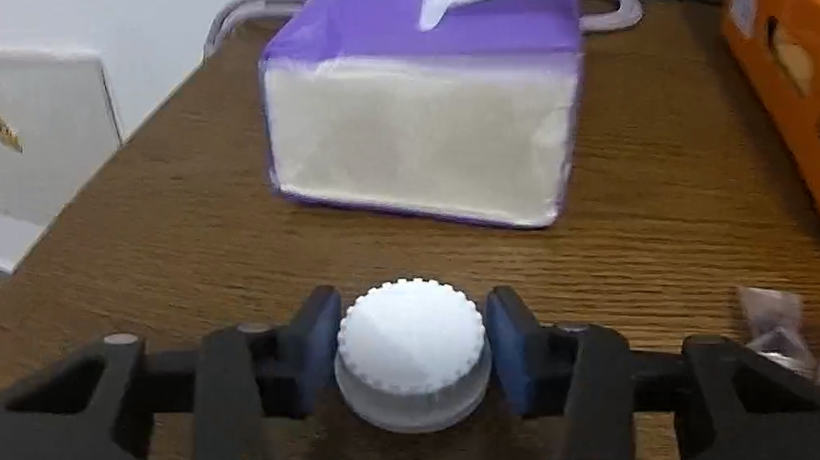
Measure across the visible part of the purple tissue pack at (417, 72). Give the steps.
Physical size ≈ 10.0 cm
Edge pixels: (263, 53), (578, 93)
Size in the image = sqrt((578 - 263)^2 + (93 - 53)^2) = 318 px
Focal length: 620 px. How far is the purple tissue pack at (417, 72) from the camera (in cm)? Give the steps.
Distance = focal length * physical size / size in the image = 620 * 10.0 / 318 = 19.5 cm
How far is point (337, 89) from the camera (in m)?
0.191
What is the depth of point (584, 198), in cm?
22.9
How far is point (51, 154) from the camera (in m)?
0.842
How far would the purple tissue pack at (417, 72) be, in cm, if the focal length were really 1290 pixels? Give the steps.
Distance = focal length * physical size / size in the image = 1290 * 10.0 / 318 = 40.6 cm
